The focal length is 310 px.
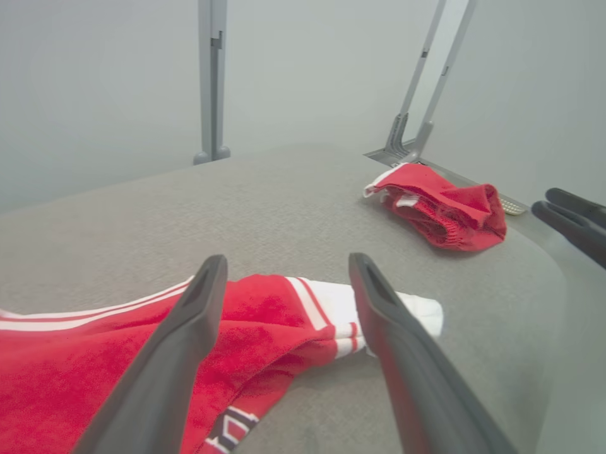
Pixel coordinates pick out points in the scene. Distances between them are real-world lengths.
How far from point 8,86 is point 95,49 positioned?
15.2 cm

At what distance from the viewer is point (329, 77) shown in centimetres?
102.1

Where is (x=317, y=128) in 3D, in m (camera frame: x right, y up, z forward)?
(0.051, 0.345, 1.107)

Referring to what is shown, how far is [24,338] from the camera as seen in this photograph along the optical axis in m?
0.19

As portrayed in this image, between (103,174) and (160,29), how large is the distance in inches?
12.34

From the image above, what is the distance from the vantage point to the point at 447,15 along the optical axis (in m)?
1.19

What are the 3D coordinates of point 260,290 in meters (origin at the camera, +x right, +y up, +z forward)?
(-0.032, -0.048, 0.230)

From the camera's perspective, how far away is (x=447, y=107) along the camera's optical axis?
1256mm

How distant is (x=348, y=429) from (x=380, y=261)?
0.597 feet

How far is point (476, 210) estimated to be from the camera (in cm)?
35.8

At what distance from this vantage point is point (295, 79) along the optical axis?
92.1cm

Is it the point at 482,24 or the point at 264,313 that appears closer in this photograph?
the point at 264,313

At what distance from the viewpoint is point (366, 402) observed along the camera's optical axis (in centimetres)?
21.7

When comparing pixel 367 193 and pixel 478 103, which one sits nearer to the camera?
pixel 367 193

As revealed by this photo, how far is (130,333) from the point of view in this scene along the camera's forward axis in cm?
17.6

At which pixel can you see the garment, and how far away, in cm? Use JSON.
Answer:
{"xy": [48, 378], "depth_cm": 15.3}

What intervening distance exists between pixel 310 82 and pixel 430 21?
68.5 centimetres

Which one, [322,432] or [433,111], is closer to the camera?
[322,432]
